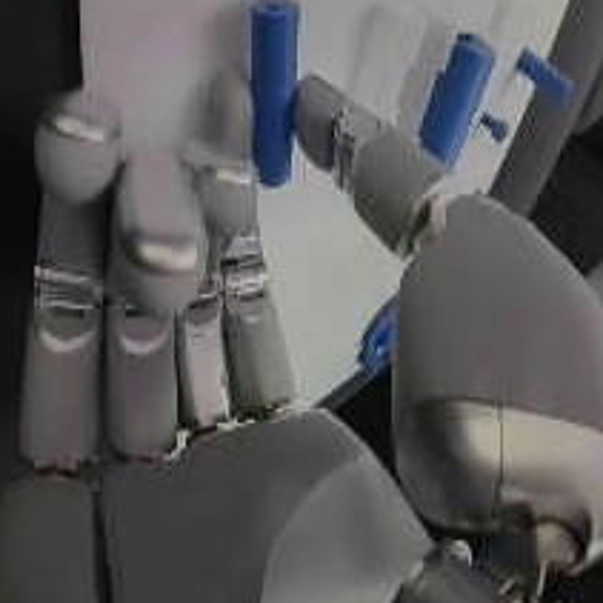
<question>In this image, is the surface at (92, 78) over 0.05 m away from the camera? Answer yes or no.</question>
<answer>yes</answer>
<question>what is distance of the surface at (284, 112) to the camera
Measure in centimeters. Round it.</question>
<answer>12 cm</answer>
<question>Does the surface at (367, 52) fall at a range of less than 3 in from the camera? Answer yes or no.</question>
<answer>no</answer>
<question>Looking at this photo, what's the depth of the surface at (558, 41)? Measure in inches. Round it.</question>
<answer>12 in</answer>
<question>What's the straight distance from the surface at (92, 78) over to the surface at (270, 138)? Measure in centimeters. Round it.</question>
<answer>6 cm</answer>
